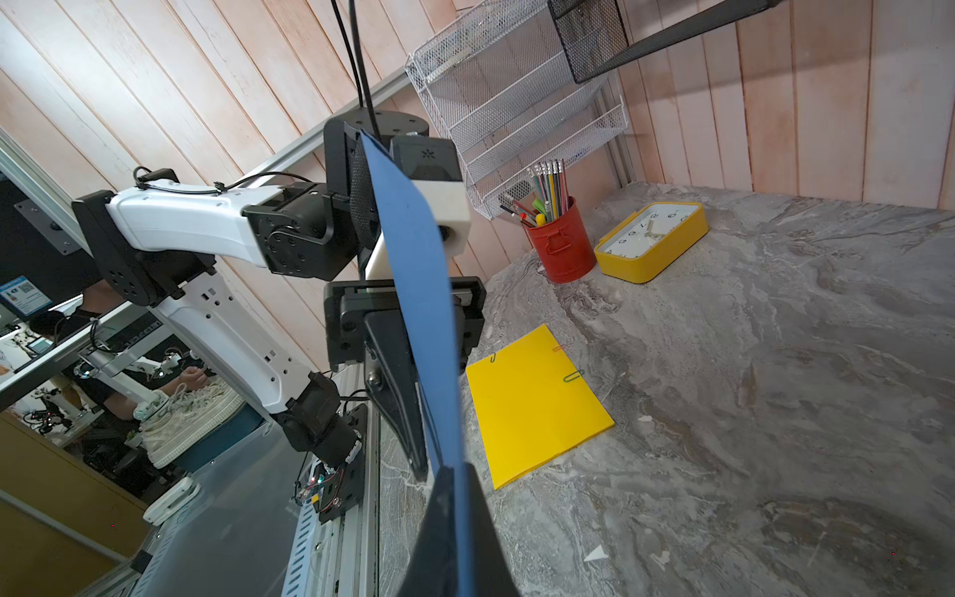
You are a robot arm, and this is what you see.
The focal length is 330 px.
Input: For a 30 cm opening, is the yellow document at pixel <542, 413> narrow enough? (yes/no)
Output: Yes
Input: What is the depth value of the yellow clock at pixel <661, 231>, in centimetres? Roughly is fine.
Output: Around 50 cm
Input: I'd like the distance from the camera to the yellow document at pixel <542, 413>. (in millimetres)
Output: Around 423 mm
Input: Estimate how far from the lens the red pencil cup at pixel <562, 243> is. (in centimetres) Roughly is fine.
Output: Around 57 cm
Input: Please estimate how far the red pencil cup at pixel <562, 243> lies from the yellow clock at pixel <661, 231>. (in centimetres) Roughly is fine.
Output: Around 15 cm
